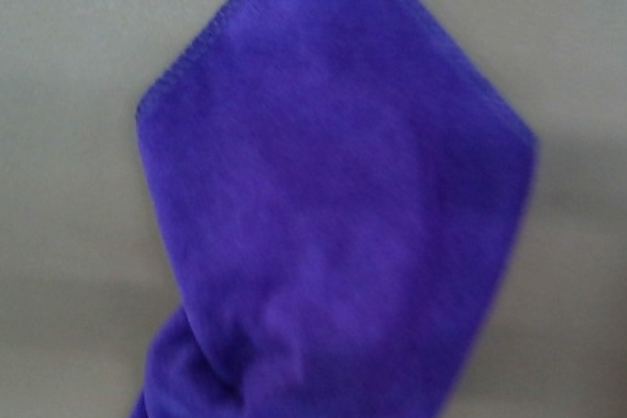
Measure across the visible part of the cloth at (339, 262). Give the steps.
Physical size ~ 15.0 cm
Edge pixels: (147, 184), (480, 320)
Size in pixels = sqrt((480 - 147)**2 + (320 - 184)**2) = 360 px
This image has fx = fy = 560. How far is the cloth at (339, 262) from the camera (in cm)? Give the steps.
Distance from the camera = focal length * physical size / size in pixels = 560 * 15.0 / 360 = 23.3 cm
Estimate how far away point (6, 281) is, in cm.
24.5
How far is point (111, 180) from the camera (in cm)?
23.1
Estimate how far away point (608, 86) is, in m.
0.217
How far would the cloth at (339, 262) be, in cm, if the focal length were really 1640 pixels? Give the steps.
Distance from the camera = focal length * physical size / size in pixels = 1640 * 15.0 / 360 = 68.3 cm
